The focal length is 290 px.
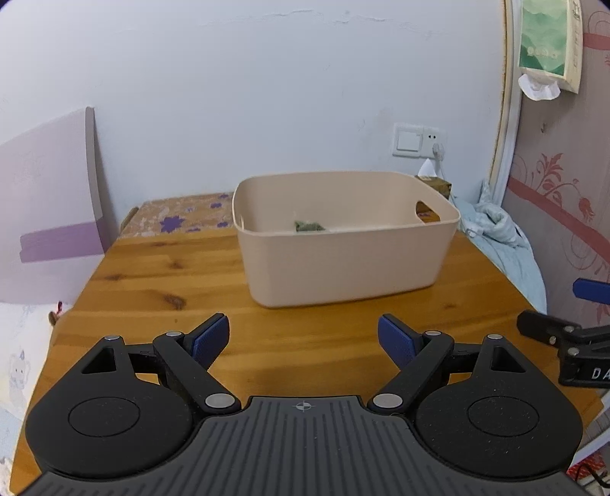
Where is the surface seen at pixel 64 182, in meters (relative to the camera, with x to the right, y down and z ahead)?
(-0.606, -0.170, 0.513)

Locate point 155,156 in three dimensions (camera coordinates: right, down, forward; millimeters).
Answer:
(-374, -236, 618)

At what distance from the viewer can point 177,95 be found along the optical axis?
1.803ft

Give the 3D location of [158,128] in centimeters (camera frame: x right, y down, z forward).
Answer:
(-35.6, -29.5, 58.2)

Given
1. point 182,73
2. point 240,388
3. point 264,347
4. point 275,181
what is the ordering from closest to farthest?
point 240,388 < point 264,347 < point 275,181 < point 182,73

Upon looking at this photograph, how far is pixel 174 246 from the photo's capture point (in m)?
0.486

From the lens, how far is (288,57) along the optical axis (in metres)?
0.545

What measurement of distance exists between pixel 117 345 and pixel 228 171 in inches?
25.62

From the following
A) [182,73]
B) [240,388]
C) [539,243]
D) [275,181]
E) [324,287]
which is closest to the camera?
[240,388]

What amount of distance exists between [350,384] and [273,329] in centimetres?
11.4

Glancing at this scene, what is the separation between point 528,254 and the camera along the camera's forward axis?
23.07 inches

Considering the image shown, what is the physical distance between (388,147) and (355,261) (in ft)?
1.674

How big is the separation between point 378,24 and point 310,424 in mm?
769

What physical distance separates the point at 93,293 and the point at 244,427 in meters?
0.456

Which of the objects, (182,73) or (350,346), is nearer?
(350,346)

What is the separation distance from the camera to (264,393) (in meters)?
0.256

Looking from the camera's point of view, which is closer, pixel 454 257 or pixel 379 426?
pixel 379 426

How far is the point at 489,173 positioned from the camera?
781 mm

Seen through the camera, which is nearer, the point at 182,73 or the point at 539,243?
the point at 182,73

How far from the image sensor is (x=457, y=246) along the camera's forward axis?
0.491 metres

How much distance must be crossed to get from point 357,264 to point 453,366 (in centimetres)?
23.3

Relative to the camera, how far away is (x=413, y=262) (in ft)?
1.106

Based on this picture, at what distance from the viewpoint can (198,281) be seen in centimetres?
40.4
